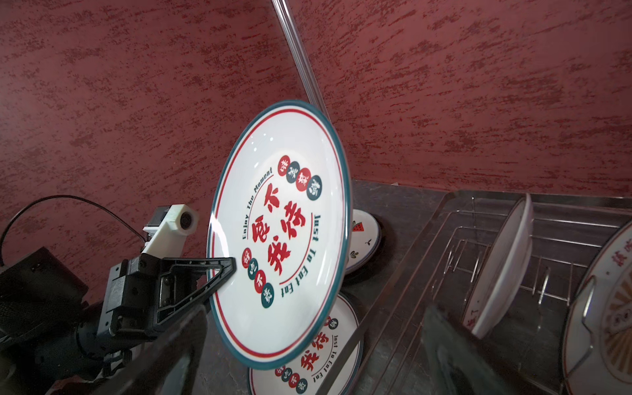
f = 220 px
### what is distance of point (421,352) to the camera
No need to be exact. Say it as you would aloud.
Thirty centimetres

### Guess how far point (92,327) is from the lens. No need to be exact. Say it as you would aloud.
Twenty-one centimetres

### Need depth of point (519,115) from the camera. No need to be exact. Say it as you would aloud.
Forty centimetres

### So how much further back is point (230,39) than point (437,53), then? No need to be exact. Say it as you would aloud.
Eighteen centimetres

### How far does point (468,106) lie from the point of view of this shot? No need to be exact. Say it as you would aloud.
Forty-five centimetres

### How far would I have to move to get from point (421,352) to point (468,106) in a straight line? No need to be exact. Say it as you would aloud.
Forty-three centimetres

